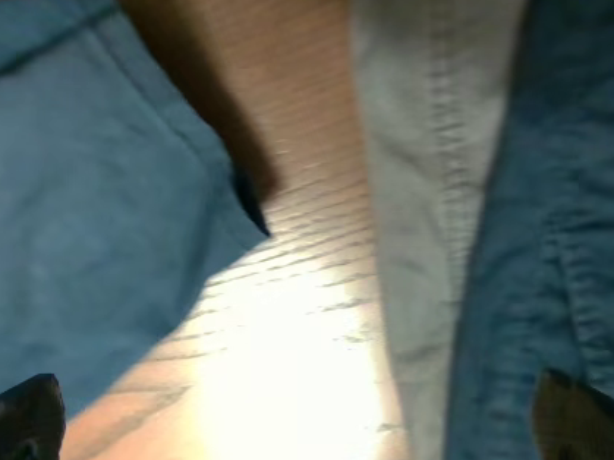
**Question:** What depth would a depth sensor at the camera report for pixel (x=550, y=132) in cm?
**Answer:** roughly 18.1 cm

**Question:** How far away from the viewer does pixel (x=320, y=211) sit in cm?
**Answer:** roughly 20.4 cm

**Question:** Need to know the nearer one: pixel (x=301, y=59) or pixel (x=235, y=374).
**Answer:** pixel (x=301, y=59)

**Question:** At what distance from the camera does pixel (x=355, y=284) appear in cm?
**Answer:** roughly 21.3 cm

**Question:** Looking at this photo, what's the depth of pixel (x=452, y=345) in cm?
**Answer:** roughly 21.2 cm

